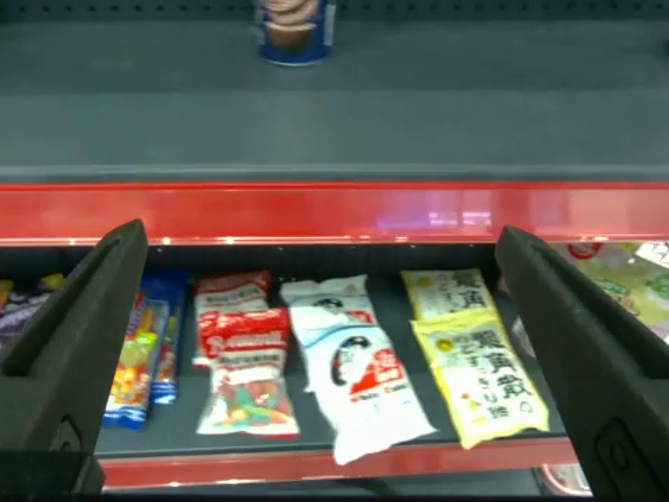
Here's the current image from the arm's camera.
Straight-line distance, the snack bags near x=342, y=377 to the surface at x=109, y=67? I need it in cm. approx. 42.1 centimeters
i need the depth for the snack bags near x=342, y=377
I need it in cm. approx. 57.1 centimeters
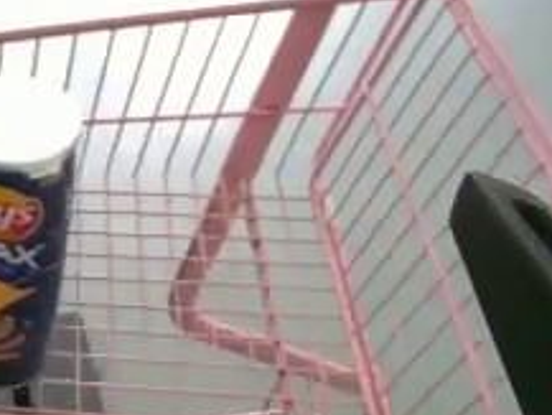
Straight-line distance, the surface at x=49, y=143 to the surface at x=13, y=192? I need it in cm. approx. 3.0 centimeters
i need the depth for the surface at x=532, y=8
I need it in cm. approx. 214.6 centimeters
